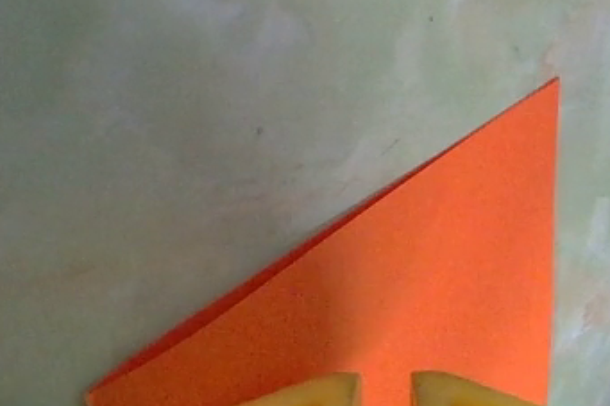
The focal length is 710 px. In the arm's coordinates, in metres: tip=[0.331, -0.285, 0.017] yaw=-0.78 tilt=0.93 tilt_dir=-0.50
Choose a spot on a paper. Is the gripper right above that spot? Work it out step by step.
Paper: at (430, 270)
Where the gripper would land: (350, 346)
Error right in the image ≈ 0.018 m
Error up in the image ≈ 0.005 m
Image right, in the arm's axes = (cos(yaw), sin(yaw)) = (cos(-0.78), sin(-0.78)) = (0.711, -0.703)
Image up, in the arm's axes = (-sin(yaw), cos(yaw)) = (0.703, 0.711)
Move = error right × image right + error up × image up = 0.018 × (0.711, -0.703) + 0.005 × (0.703, 0.711) = (0.016, -0.009) m
Goal = tip + move = (0.331, -0.285) + (0.016, -0.009) = (0.347, -0.294) m
Length of the move = √(0.016² + (-0.009)²) = 0.018 m
Lined up (within 0.02 m)? 0.018 < 0.02, so yes
